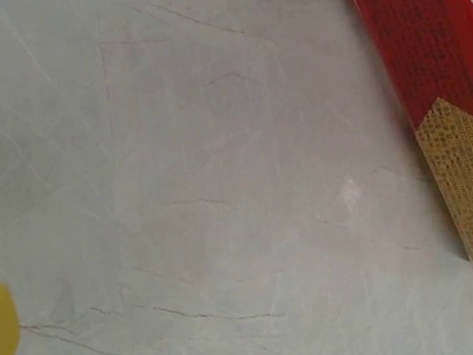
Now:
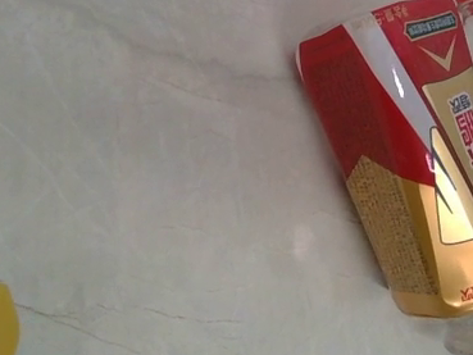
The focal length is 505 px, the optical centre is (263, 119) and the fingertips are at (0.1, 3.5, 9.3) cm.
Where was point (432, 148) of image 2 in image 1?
out of view
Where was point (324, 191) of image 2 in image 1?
[385, 144]
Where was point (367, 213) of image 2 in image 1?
[444, 172]
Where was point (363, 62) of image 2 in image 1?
out of view
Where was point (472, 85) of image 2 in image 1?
out of view
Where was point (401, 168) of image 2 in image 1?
out of view
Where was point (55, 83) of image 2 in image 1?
[14, 21]
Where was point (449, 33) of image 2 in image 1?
out of view
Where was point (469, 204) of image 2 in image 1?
out of view
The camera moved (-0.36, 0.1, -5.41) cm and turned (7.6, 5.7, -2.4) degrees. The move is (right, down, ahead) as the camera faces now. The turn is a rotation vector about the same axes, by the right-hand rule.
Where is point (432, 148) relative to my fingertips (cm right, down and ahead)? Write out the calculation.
In image 1: out of view, so can't triangulate
Depth ≈ 20.3 cm
Right of the camera = (x - centre x) · depth / focal length = (432 - 263) · 20.3 / 505 = 6.8 cm
Down from the camera = (y - centre y) · depth / focal length = (148 - 119) · 20.3 / 505 = 1.2 cm
From the fingertips = (right, down, depth) - fingertips = (6.8, 1.2, 20.3) - (0.1, 3.5, 9.3) = (6.7, -2.3, 11.0) cm
Between the fingers? no
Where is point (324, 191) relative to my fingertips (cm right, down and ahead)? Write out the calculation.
In image 1: (385, 144)
Lens distortion: small
With the camera's turn undone = (385, 144) rotated by (-7.6, -5.7, 2.4) degrees = (332, 215)
Parallax in y = 215 - 191 = 24 px
Pixels from centre = 215 - 119 = 96 px
Depth = (focal length · move down - pixels from centre · move ahead) / parallax = (505 · 0.1 - 96 · (-5.41)) / 24 = (50.5 - (-519.36)) / 24 = 569.86 / 24 = 23.7 cm
Right of the camera = (x - centre x) · depth / focal length = (324 - 263) · 23.7 / 505 = 2.9 cm
Down from the camera = (y - centre y) · depth / focal length = (191 - 119) · 23.7 / 505 = 3.4 cm
From the fingertips = (right, down, depth) - fingertips = (2.9, 3.4, 23.7) - (0.1, 3.5, 9.3) = (2.8, -0.1, 14.4) cm
Between the fingers? no
